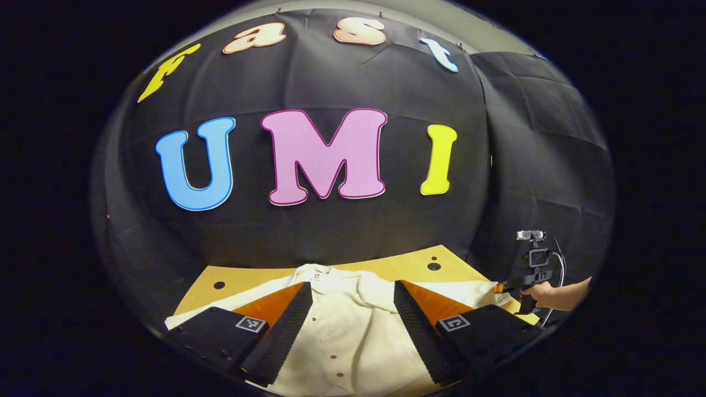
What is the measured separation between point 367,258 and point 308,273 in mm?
231

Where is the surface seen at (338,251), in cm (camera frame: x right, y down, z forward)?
(-5.1, 20.1, 61.4)

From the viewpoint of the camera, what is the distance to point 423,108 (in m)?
0.473

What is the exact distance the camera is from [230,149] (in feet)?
1.303

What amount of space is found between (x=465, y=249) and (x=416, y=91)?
0.860 m

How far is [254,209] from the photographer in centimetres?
48.6

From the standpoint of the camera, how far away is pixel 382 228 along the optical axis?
60.5cm

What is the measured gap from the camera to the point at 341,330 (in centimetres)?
32.5

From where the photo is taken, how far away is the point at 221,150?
38.2cm

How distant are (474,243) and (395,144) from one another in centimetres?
73.3

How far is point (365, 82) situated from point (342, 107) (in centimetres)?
12.3

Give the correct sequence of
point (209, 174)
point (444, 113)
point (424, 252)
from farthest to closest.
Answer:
point (424, 252) > point (444, 113) > point (209, 174)

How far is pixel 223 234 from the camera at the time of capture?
493mm

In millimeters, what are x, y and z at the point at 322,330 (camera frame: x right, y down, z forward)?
(-75, 362, 324)

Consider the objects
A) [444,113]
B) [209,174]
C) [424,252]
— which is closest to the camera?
[209,174]

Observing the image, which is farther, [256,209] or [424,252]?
[424,252]

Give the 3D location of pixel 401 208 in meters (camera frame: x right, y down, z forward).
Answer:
(0.168, 0.023, 0.591)

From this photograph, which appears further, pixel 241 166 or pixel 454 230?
pixel 454 230

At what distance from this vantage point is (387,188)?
1.805 ft

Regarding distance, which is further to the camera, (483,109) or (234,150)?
(483,109)

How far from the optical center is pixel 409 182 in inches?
21.99

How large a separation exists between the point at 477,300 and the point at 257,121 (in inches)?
34.89

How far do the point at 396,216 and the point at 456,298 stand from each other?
0.378m
